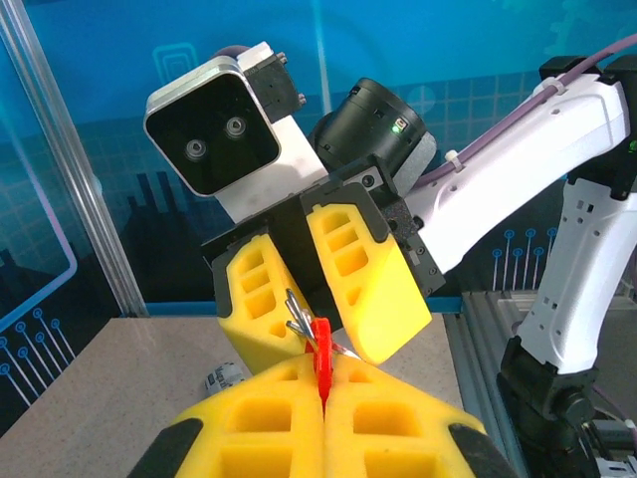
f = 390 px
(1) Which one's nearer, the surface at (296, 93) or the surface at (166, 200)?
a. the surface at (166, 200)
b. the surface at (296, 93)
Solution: b
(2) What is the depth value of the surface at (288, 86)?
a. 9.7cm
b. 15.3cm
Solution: b
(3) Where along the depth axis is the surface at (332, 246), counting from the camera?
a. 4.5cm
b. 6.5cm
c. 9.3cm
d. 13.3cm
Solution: d
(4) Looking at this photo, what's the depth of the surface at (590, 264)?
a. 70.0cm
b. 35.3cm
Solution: b
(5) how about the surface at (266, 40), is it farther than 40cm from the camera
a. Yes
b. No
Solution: a
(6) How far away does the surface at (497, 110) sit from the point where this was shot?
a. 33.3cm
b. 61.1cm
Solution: b
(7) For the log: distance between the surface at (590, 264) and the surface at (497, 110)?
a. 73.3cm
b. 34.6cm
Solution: b
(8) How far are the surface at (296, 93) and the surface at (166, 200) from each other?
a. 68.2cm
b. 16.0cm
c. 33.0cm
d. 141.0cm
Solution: a
